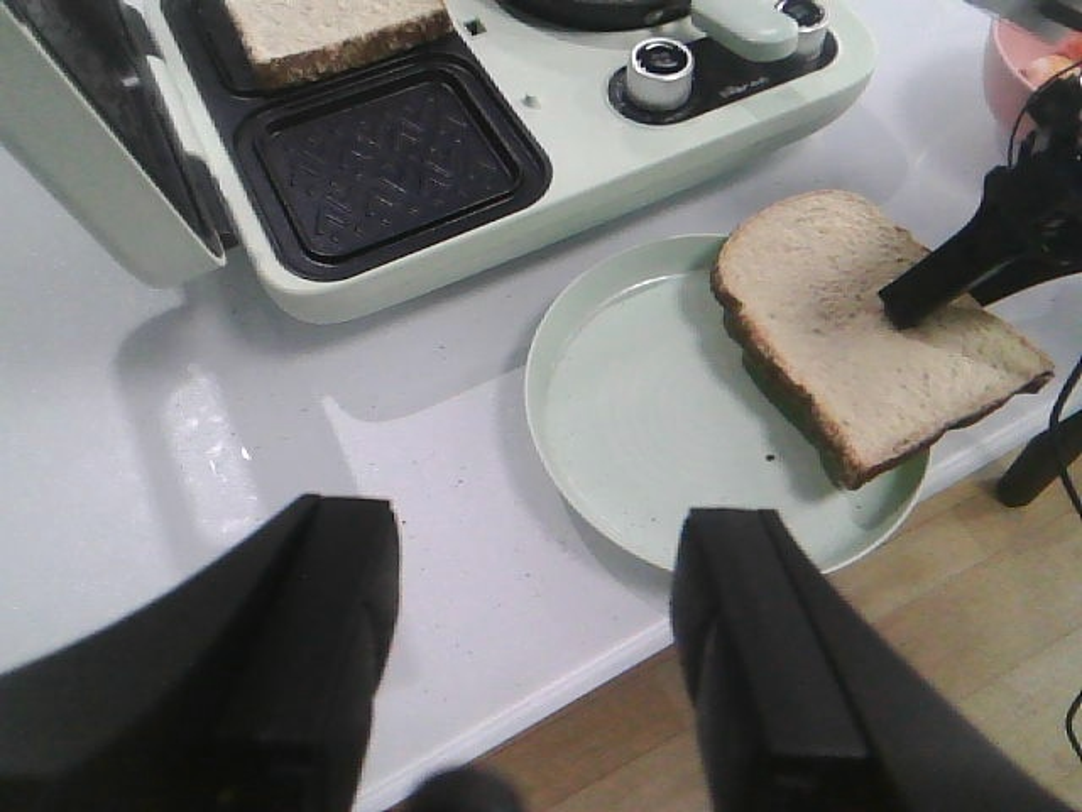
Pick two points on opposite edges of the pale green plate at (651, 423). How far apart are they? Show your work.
Actual size ≈ 17.6 cm
Edges: (567, 287), (833, 569)
Size in pixels = √((833 − 567)² + (569 − 287)²) = 388 px
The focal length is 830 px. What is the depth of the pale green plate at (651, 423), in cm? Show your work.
Depth = focal length × actual size ÷ size in pixels = 830 × 17.6 ÷ 388 = 37.6 cm
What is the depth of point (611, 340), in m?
0.413
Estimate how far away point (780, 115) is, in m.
0.427
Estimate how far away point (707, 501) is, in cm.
36.9
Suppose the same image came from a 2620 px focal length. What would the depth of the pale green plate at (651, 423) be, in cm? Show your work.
Depth = focal length × actual size ÷ size in pixels = 2620 × 17.6 ÷ 388 = 118.8 cm
